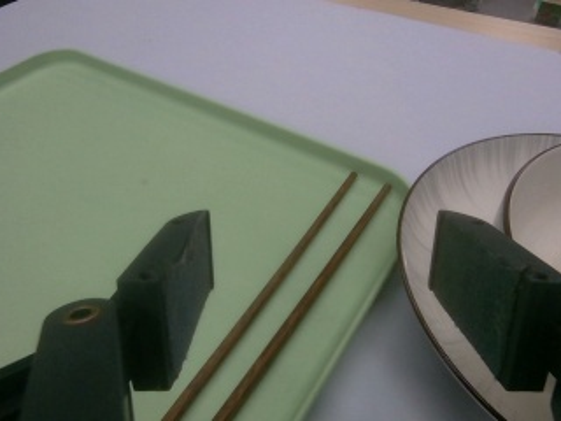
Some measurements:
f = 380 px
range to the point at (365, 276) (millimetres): 208
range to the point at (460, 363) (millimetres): 150
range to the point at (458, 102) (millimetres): 287
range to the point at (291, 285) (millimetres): 207
